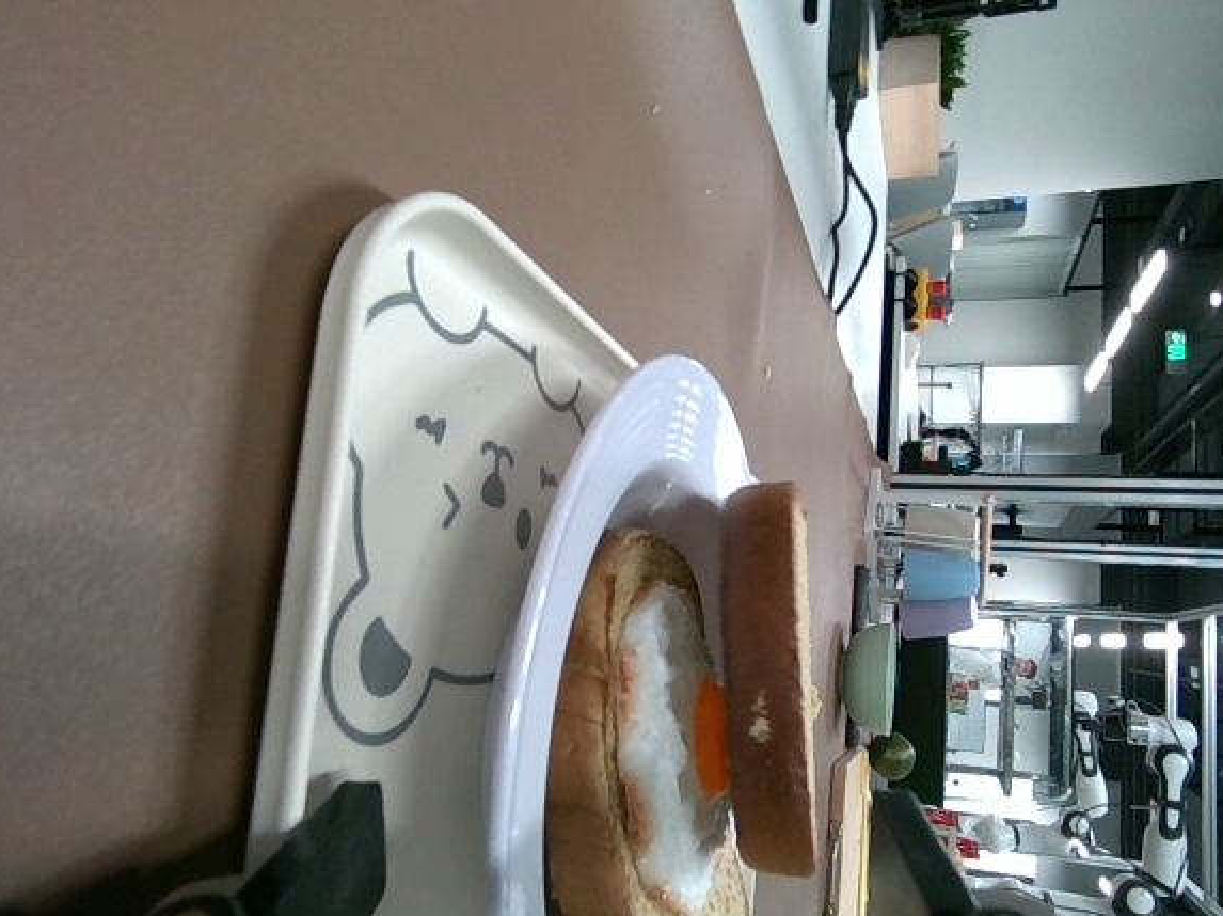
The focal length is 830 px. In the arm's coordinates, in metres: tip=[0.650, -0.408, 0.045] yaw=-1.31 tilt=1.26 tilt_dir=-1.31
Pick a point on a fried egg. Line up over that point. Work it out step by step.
Fried egg: pixel (669, 746)
Spot straight below the gripper: (409, 804)
Offset right in the image ≈ 0.042 m
Offset up in the image ≈ 0.003 m
Image right, in the arm's axes = (cos(yaw), sin(yaw)) = (cos(-1.31), sin(-1.31)) = (0.258, -0.966)
Image up, in the arm's axes = (-sin(yaw), cos(yaw)) = (0.966, 0.258)
Move = offset right × image right + offset up × image up = 0.042 × (0.258, -0.966) + 0.003 × (0.966, 0.258) = (0.014, -0.040) m
Goal = tip + move = (0.650, -0.408) + (0.014, -0.040) = (0.664, -0.448) m
Length of the move = √(0.014² + (-0.040)²) = 0.042 m
Lined up before moving (within 0.02 m)? 0.042 ≥ 0.02, so no
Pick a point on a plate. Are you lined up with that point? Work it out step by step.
Plate: pixel (660, 460)
Spot straight below the gripper: (409, 804)
Offset right in the image ≈ 0.068 m
Offset up in the image ≈ 0.073 m
Image right, in the arm's axes = (cos(yaw), sin(yaw)) = (cos(-1.31), sin(-1.31)) = (0.258, -0.966)
Image up, in the arm's axes = (-sin(yaw), cos(yaw)) = (0.966, 0.258)
Move = offset right × image right + offset up × image up = 0.068 × (0.258, -0.966) + 0.073 × (0.966, 0.258) = (0.088, -0.047) m
Goal = tip + move = (0.650, -0.408) + (0.088, -0.047) = (0.738, -0.455) m
Length of the move = √(0.088² + (-0.047)²) = 0.100 m
Lined up (within 0.02 m)? 0.100 ≥ 0.02, so no
